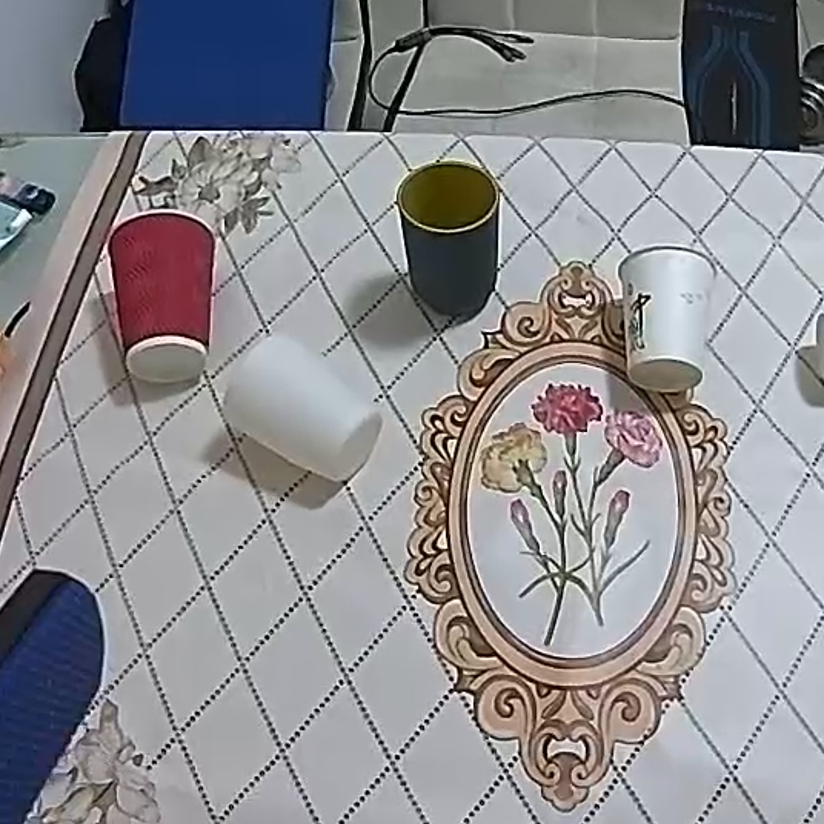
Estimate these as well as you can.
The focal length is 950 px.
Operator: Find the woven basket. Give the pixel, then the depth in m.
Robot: Not in the image
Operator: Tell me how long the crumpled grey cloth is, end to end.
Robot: Crumpled grey cloth not visible
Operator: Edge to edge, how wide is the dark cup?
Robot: 0.070 meters
